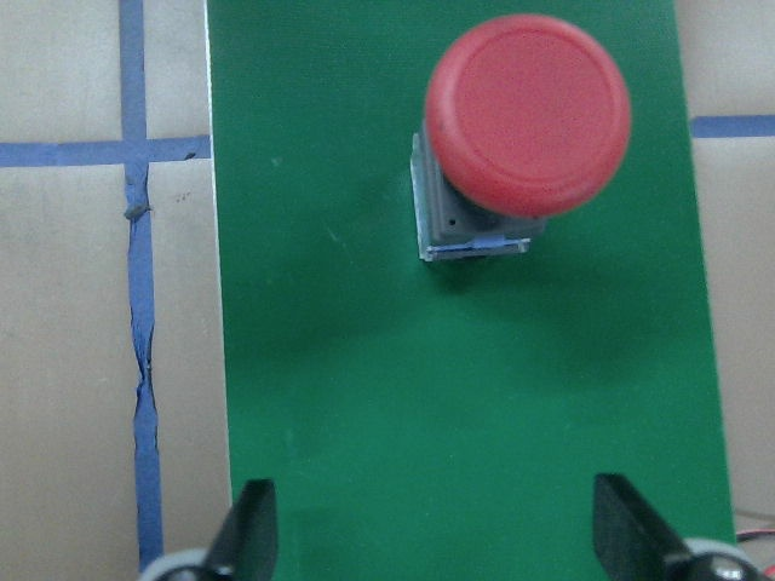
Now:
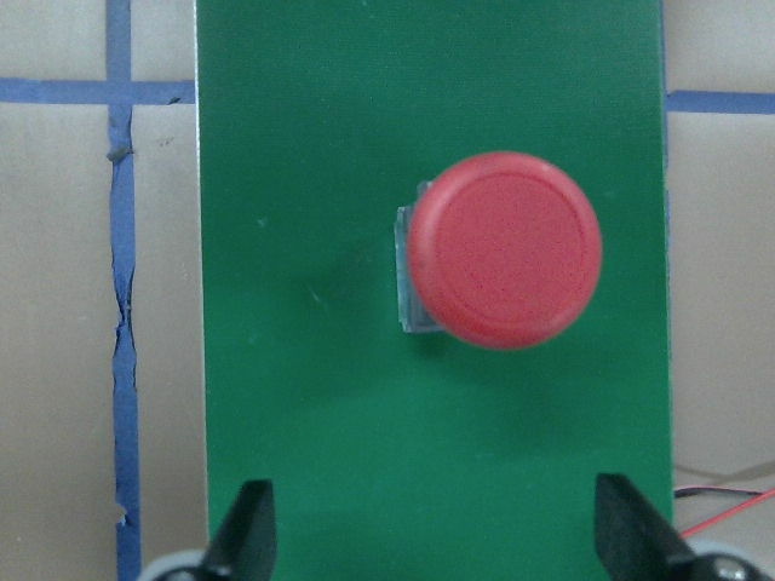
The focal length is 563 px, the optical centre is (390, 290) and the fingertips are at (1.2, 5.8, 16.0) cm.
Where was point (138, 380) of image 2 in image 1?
[160, 442]
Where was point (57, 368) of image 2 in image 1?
[77, 433]
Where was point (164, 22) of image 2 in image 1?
[178, 80]
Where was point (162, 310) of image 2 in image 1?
[183, 367]
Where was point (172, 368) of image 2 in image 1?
[194, 427]
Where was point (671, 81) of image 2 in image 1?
[691, 108]
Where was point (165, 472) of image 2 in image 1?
[189, 534]
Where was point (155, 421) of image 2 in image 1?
[178, 484]
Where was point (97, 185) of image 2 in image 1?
[115, 244]
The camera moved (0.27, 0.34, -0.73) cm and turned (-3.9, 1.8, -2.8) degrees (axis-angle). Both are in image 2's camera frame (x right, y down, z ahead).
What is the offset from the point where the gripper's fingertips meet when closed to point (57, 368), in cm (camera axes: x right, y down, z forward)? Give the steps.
Same point in image 1: (77, 433)
Lens distortion: small
With the camera's turn undone = (77, 433) rotated by (3.9, -1.8, 2.8) degrees = (52, 379)
Parallax in y = 379 - 368 = 11 px
Pixels from centre = 379 - 290 = 89 px
Depth = (focal length * move down - pixels from centre * move ahead) / parallax = (563 * 0.34 - 89 * (-0.73)) / 11 = (191.42 - (-64.97)) / 11 = 256.39 / 11 = 23.3 cm
Right of the camera = (x - centre x) * depth / focal length = (57 - 390) * 23.3 / 563 = -13.8 cm
Down from the camera = (y - centre y) * depth / focal length = (368 - 290) * 23.3 / 563 = 3.2 cm
From the fingertips = (right, down, depth) - fingertips = (-13.8, 3.2, 23.3) - (1.2, 5.8, 16.0) = (-15.0, -2.6, 7.3) cm
Is that point where the fingertips would close? no
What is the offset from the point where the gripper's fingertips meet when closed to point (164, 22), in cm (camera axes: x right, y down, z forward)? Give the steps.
Same point in image 1: (178, 80)
Lens distortion: small
With the camera's turn undone = (178, 80) rotated by (3.9, -1.8, 2.8) degrees = (163, 21)
Parallax in x = 163 - 164 = -1 px, too small to triangulate
Depth ~ 24.1 cm
Right of the camera = (x - centre x) * depth / focal length = (164 - 390) * 24.1 / 563 = -9.7 cm
Down from the camera = (y - centre y) * depth / focal length = (22 - 290) * 24.1 / 563 = -11.5 cm
From the fingertips = (right, down, depth) - fingertips = (-9.7, -11.5, 24.1) - (1.2, 5.8, 16.0) = (-10.9, -17.3, 8.1) cm
Is that point where the fingertips would close? no
